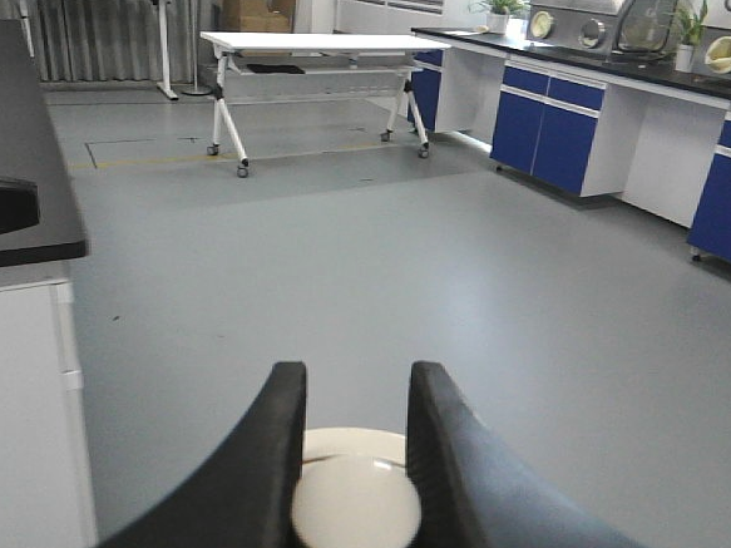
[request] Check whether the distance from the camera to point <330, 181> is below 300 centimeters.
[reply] No.
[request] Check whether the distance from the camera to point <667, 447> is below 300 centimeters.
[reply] Yes.
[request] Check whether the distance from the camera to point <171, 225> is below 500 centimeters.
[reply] Yes.
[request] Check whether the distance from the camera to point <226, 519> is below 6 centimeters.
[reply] No.
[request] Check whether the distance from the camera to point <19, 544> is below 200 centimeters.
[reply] Yes.
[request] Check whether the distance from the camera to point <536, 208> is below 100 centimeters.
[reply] No.
